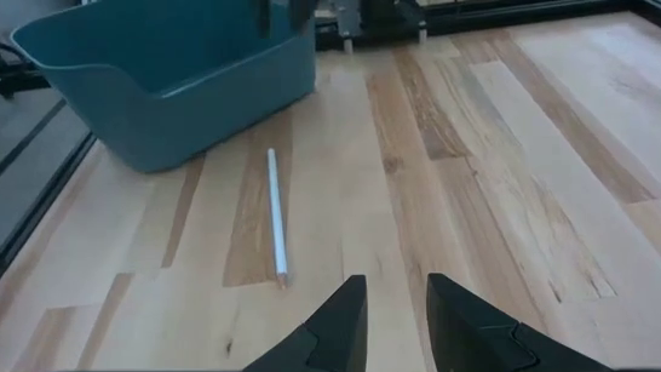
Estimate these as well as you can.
Looking at the image, is the pale pencil seen at (277, 212) situated on the gripper's left or right?
Answer: Left for the pale pencil seen at (277, 212).
find the forward offset of the pale pencil seen at (277, 212) from the fingertips along the gripper's pointing direction
(Unit: mm) A rough figure will do.
Answer: It's 220 millimeters.
